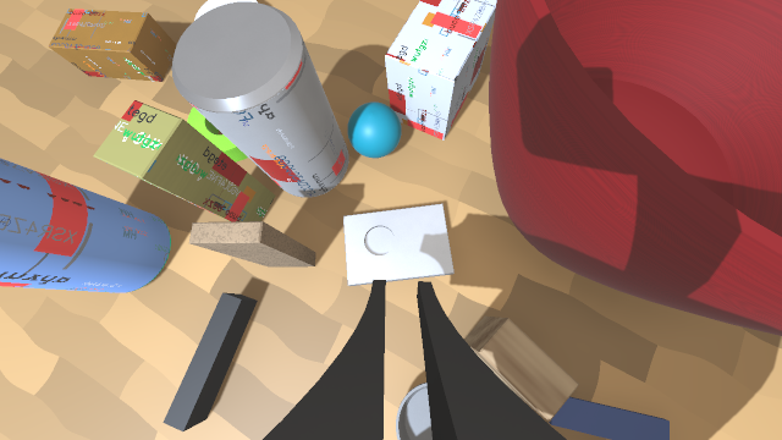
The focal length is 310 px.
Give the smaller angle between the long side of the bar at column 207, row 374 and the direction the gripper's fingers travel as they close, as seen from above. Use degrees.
about 74°
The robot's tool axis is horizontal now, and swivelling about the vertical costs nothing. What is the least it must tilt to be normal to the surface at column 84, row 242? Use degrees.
about 0°
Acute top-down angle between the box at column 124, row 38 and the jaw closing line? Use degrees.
about 6°
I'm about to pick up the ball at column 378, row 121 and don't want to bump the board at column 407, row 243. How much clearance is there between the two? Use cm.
about 4.3 cm
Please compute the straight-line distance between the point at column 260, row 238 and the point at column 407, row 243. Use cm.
about 10.8 cm
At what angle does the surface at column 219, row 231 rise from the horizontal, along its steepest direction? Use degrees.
about 0°
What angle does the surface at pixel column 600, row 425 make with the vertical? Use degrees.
about 90°
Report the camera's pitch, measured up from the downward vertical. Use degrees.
about 17°
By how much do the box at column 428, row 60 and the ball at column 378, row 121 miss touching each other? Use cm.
about 0.6 cm
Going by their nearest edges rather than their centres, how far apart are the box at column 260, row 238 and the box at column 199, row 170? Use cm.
about 2.2 cm
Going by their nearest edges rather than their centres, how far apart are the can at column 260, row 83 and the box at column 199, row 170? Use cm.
about 0.8 cm
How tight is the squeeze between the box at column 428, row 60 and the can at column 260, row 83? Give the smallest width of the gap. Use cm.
about 4.6 cm
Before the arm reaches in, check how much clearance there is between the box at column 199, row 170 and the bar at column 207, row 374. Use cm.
about 4.9 cm
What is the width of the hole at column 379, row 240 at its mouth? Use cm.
about 2.3 cm
